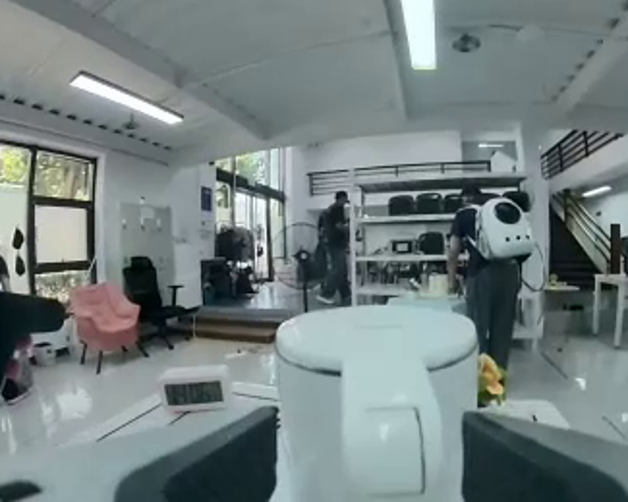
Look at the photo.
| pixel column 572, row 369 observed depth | 5.7ft |
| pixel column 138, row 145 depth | 13.4ft |
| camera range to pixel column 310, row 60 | 8.1ft |
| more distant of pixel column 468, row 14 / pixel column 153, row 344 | pixel column 153, row 344 |
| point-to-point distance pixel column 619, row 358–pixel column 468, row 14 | 10.8ft |
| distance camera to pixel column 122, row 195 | 13.1ft |
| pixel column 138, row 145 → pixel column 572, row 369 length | 19.4ft |
